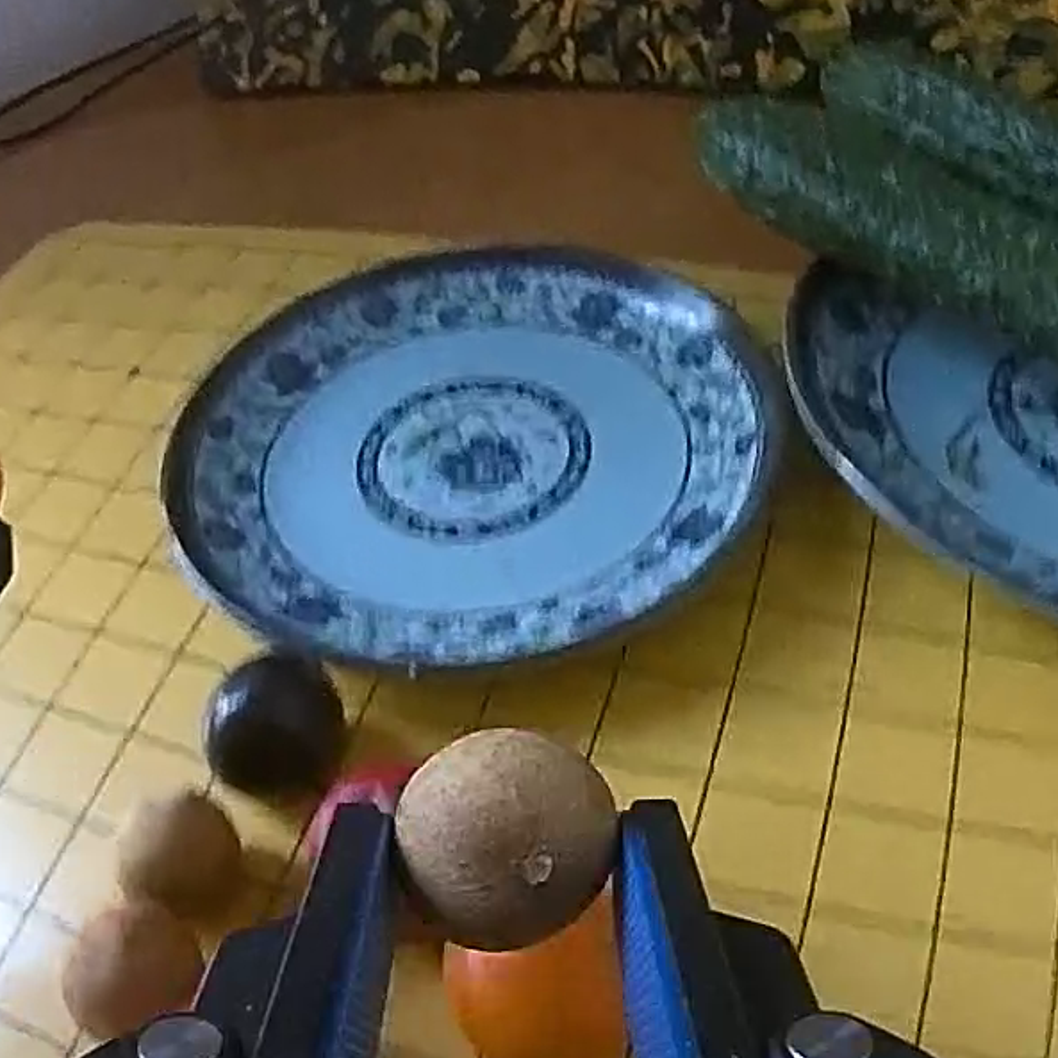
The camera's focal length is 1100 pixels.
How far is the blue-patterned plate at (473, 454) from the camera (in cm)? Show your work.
Physical size ≈ 14.5 cm
Edges: (168, 519), (777, 397)
Size in pixels = √((777 − 168)² + (519 − 397)²) = 621 px
Depth = focal length × physical size / size in pixels = 1100 × 14.5 / 621 = 25.7 cm
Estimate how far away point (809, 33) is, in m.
0.388
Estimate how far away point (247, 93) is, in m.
0.459
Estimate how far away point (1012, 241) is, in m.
0.233
